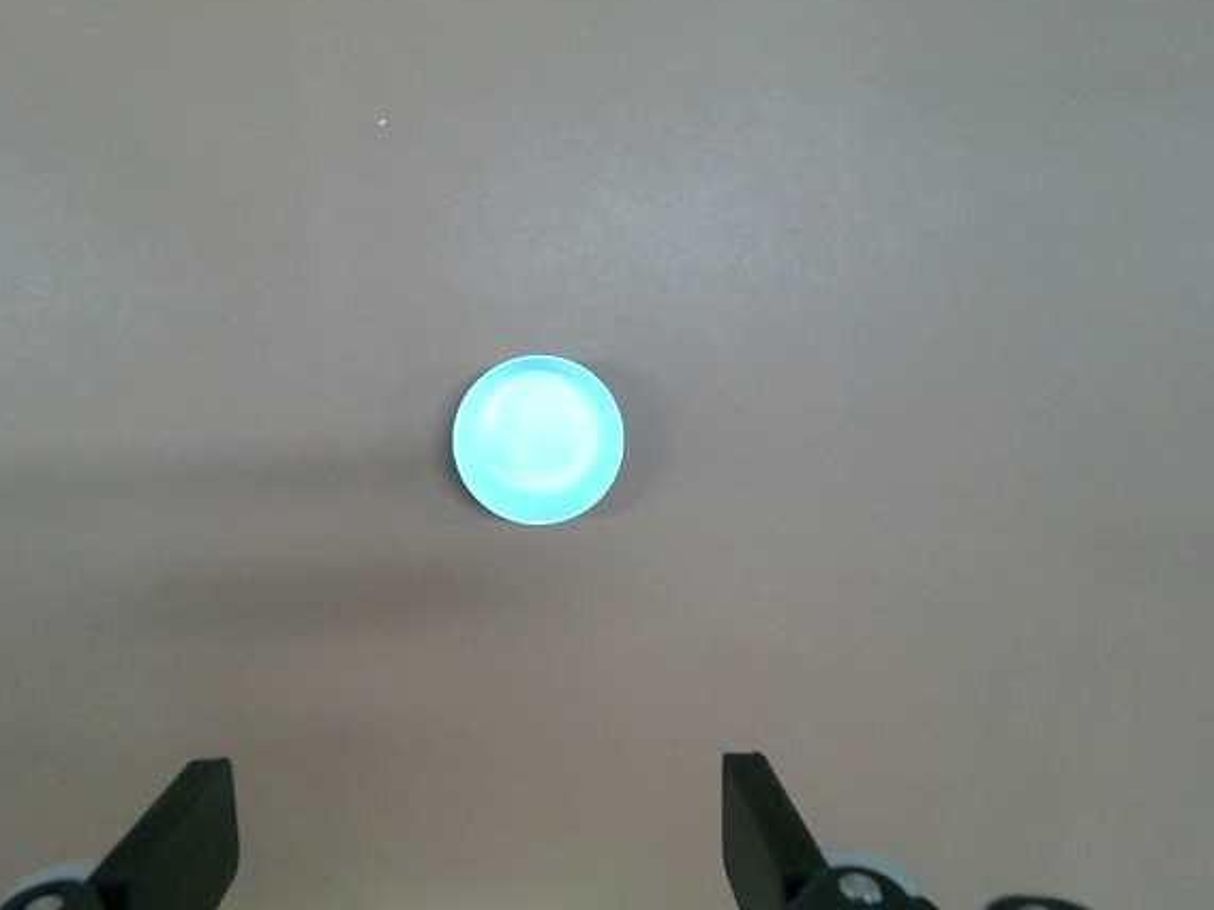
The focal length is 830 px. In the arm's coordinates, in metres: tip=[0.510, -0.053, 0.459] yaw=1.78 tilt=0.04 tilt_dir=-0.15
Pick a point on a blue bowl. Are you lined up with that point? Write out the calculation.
Blue bowl: pixel (540, 422)
Where the gripper would land: (522, 454)
Gap right in the image: about 0.013 m
Gap up in the image: about 0.023 m
Image right, in the arm's axes = (cos(yaw), sin(yaw)) = (cos(1.78), sin(1.78)) = (-0.208, 0.978)
Image up, in the arm's axes = (-sin(yaw), cos(yaw)) = (-0.978, -0.208)
Move = gap right * image right + gap up * image up = 0.013 * (-0.208, 0.978) + 0.023 * (-0.978, -0.208) = (-0.025, 0.008) m
New position = tip + move = (0.510, -0.053) + (-0.025, 0.008) = (0.485, -0.045) m
Distance to move = sqrt((-0.025)^2 + 0.008^2) = 0.026 m
Lined up (within 0.02 m)? 0.026 >= 0.02, so no
